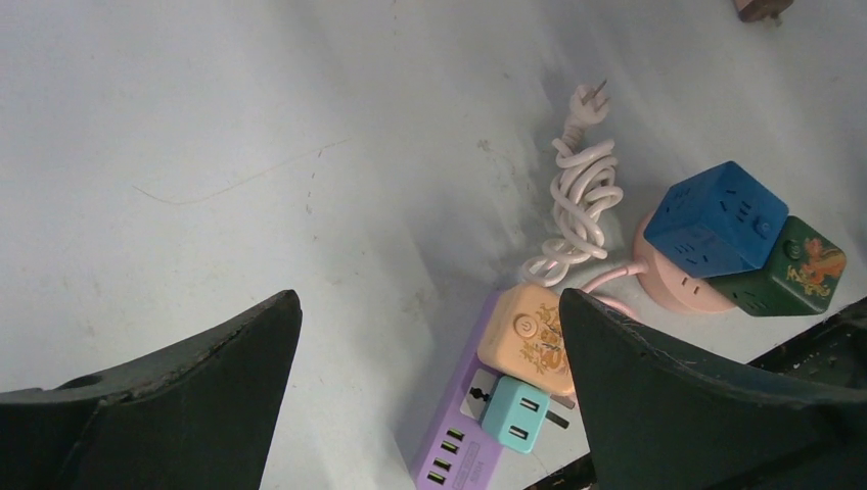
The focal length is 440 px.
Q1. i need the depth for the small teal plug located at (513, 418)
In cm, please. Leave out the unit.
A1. 27.1

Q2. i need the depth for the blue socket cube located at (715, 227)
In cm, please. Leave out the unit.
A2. 29.7

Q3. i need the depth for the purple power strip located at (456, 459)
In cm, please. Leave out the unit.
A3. 30.5

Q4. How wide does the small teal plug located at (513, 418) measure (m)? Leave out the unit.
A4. 0.036

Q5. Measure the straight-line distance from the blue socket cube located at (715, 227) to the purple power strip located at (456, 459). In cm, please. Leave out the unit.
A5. 23.9

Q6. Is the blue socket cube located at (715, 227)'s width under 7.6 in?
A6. yes

